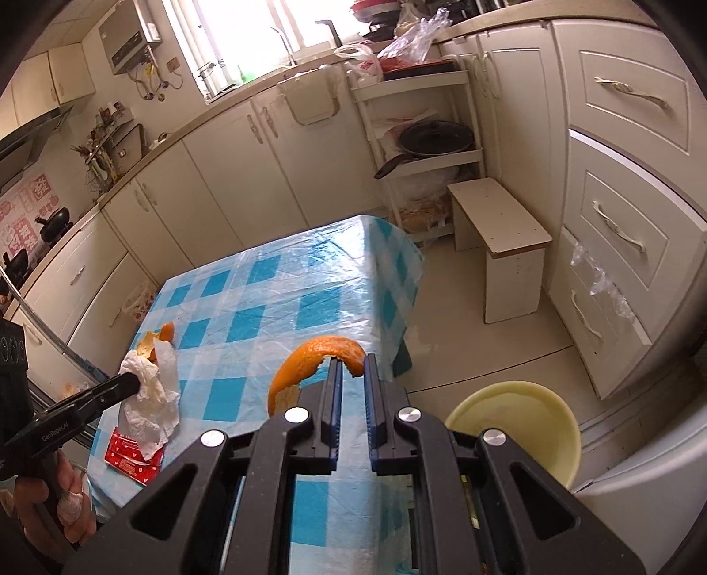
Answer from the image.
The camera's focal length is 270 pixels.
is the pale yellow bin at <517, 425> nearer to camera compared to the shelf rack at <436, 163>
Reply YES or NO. YES
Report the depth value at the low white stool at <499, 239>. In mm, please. 552 millimeters
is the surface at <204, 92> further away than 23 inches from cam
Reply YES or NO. YES
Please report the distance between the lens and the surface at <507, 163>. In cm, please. 63.3 centimeters
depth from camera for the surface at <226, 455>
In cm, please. 6.2 centimeters
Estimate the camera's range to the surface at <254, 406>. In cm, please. 25.2 centimeters
